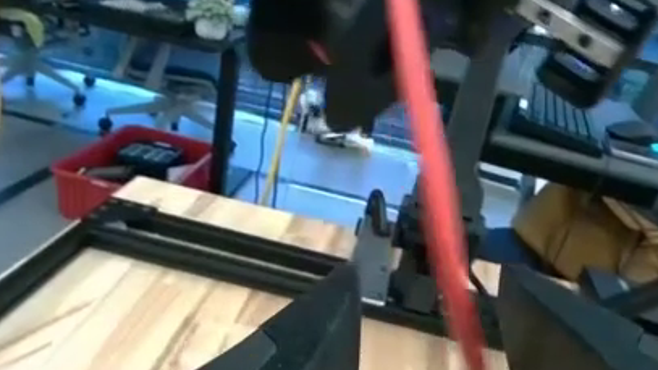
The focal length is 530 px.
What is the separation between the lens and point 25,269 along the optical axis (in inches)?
20.26

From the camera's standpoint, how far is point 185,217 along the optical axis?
0.67 meters

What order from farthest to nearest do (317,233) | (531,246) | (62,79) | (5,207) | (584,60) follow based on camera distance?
(62,79), (5,207), (531,246), (317,233), (584,60)

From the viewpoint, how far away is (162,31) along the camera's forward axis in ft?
5.81

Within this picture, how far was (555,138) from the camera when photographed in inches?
33.48

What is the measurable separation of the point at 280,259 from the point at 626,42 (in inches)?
18.29

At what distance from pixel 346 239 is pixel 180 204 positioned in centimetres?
22.1

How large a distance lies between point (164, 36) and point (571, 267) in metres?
1.43

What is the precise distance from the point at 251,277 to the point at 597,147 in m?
0.61

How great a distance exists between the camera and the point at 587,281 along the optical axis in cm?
63.2

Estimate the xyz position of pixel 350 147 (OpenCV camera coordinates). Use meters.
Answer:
(0.139, -0.234, 3.338)

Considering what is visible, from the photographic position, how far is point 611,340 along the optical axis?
0.07 m

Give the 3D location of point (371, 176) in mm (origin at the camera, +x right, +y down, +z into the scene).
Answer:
(243, -44, 2967)

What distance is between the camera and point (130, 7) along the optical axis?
1.82 meters

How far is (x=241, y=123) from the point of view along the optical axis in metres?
3.25

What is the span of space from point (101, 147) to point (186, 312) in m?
1.94

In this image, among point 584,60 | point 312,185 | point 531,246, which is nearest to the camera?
point 584,60

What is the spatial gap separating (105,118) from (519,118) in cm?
257.4

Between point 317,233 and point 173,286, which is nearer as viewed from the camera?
point 173,286

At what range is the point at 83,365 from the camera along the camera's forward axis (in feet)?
1.44

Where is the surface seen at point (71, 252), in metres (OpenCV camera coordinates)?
(-0.268, 0.072, 0.567)

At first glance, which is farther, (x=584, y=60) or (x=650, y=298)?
(x=650, y=298)

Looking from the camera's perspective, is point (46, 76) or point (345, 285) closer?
point (345, 285)
